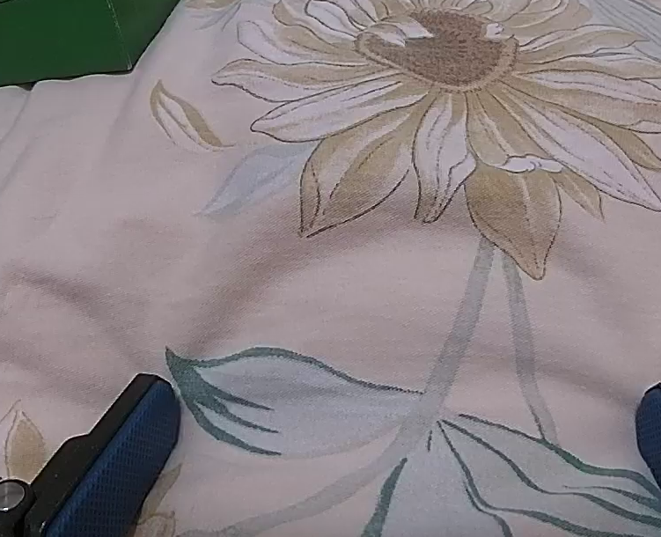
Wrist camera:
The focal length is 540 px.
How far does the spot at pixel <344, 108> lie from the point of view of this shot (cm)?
around 14 cm
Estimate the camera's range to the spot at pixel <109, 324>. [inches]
around 4 in
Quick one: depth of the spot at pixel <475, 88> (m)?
around 0.14 m
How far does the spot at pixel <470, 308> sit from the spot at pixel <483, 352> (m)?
around 0.01 m
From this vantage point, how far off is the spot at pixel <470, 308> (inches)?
around 4 in
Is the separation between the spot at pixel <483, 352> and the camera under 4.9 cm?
no
